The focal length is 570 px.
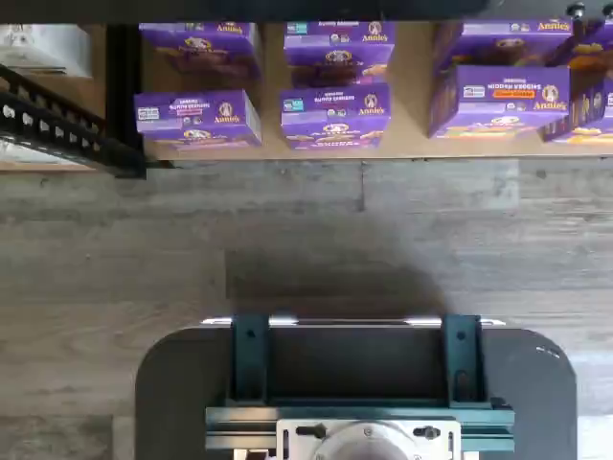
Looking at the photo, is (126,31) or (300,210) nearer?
(126,31)

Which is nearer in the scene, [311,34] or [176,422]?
[176,422]

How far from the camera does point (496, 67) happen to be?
713mm

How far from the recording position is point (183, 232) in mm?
1004

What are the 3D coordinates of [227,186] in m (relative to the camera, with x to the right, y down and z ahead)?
(-0.152, -0.094, 1.002)

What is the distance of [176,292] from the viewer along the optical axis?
1006mm

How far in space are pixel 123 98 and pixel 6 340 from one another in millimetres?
486

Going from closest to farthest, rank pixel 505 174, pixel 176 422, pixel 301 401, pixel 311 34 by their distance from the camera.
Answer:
pixel 301 401, pixel 176 422, pixel 311 34, pixel 505 174

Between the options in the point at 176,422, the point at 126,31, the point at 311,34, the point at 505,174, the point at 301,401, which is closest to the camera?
the point at 301,401

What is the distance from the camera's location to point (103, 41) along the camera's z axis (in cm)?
90.7

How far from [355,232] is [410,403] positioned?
0.427 meters

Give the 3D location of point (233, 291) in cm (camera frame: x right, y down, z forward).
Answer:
(-14.2, 8.9, 100.2)

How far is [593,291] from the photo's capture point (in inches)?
38.74

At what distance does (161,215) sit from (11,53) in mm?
337

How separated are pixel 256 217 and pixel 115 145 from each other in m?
0.267

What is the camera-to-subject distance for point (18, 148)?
0.811 m

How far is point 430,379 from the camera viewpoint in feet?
2.176

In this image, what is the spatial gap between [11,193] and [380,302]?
668 millimetres

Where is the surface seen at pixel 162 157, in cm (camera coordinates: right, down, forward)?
(-24.8, -13.5, 94.3)

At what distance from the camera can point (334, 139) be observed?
2.718 feet

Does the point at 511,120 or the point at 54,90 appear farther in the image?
the point at 54,90

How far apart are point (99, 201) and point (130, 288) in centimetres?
16.1

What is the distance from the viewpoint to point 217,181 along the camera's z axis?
3.290 ft
